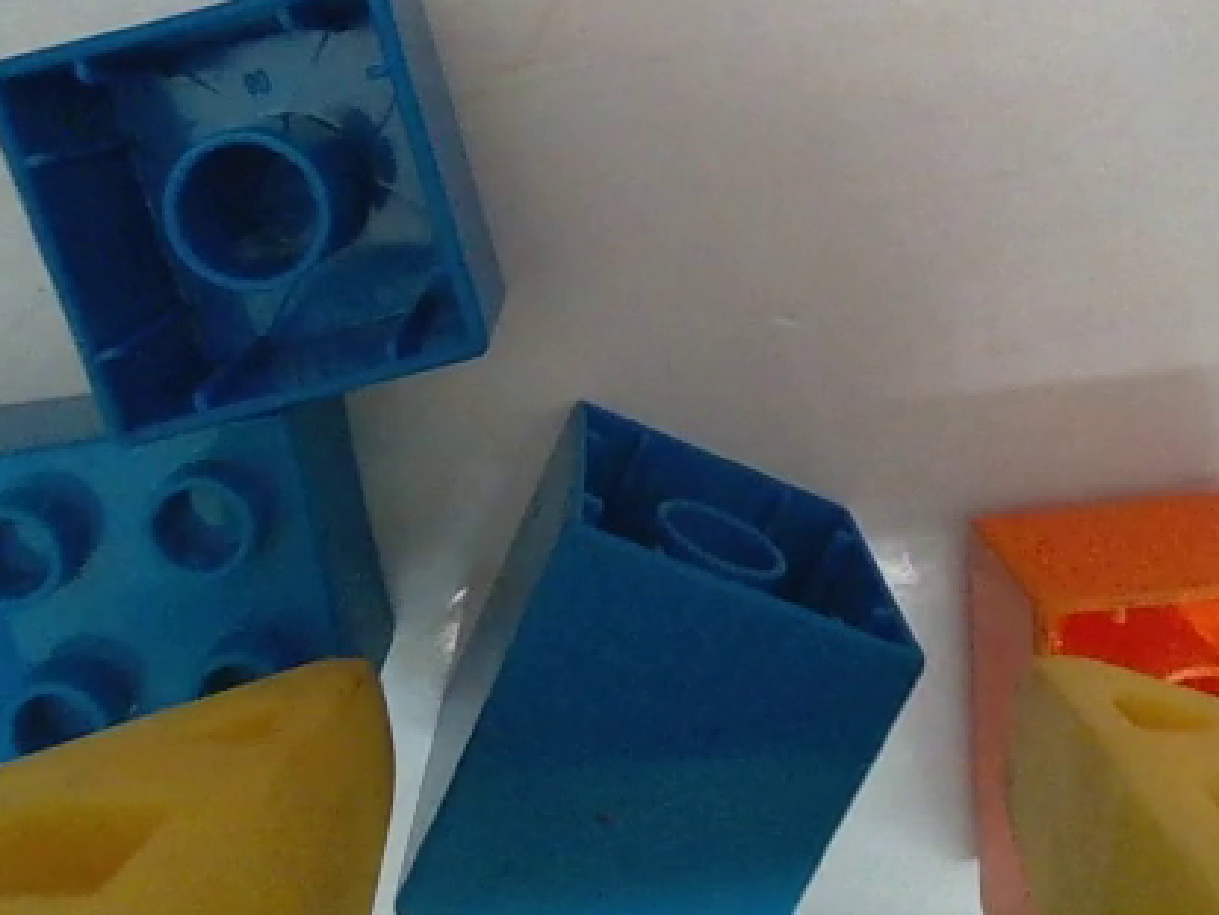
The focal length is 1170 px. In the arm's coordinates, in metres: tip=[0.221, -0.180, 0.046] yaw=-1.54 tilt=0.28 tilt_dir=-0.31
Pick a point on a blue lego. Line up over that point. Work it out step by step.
Blue lego: at (653, 715)
Where the gripper would land: (696, 719)
Error right in the picture ~ -0.003 m
Error up in the picture ~ 0.001 m
Picture right, in the arm's axes = (cos(yaw), sin(yaw)) = (cos(-1.54), sin(-1.54)) = (0.031, -1.000)
Picture up, in the arm's axes = (-sin(yaw), cos(yaw)) = (1.000, 0.031)
Move = error right * picture right + error up * picture up = -0.003 * (0.031, -1.000) + 0.001 * (1.000, 0.031) = (0.001, 0.003) m
Goal = tip + move = (0.221, -0.180) + (0.001, 0.003) = (0.222, -0.177) m
Length of the move = sqrt(0.001**2 + 0.003**2) = 0.003 m
Lined up before the move (within 0.02 m)? 0.003 < 0.02, so yes
